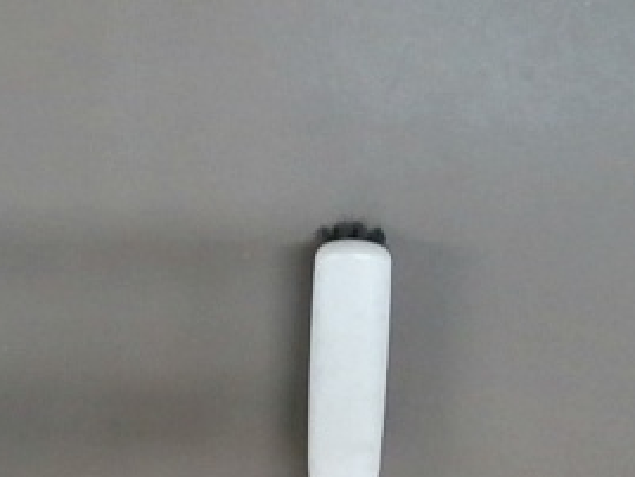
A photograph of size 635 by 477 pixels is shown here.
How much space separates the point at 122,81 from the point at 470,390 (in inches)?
9.95

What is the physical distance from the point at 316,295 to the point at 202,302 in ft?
0.259

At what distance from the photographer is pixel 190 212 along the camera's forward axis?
1.638ft

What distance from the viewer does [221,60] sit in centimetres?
49.0

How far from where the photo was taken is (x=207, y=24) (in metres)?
0.488

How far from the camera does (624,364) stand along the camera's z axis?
50.5cm

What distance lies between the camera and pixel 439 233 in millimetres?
499

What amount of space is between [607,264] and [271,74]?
0.680 feet

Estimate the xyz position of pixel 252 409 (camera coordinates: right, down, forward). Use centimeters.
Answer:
(-3.7, 9.6, 51.1)

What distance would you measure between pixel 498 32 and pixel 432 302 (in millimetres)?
146

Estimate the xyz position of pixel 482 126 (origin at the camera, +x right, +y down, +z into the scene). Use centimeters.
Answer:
(8.7, -5.8, 49.2)

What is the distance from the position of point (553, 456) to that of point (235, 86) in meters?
0.269

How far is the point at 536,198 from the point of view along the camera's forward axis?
49.6 cm

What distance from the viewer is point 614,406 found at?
50.8 centimetres

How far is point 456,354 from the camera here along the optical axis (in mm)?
506

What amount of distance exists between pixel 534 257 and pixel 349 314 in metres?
0.115

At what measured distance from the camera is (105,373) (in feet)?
1.673

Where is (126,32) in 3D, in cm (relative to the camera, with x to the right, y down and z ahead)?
(-10.1, -10.8, 48.9)
